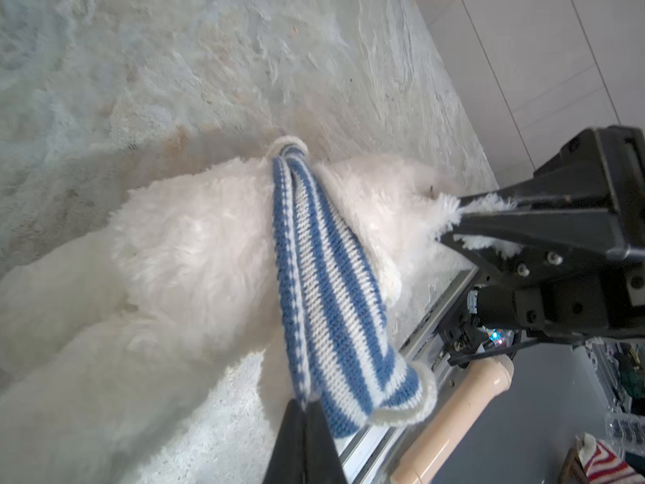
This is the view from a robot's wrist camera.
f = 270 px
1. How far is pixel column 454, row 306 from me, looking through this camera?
42.1 cm, roughly.
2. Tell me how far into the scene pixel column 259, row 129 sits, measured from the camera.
Estimated at 30.4 cm.
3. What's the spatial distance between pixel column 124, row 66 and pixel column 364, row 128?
28.8 cm
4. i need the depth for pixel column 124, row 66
About 24.0 cm from the camera.
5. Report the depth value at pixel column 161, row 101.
25.1 cm, roughly.
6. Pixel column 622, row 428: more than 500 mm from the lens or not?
Yes.
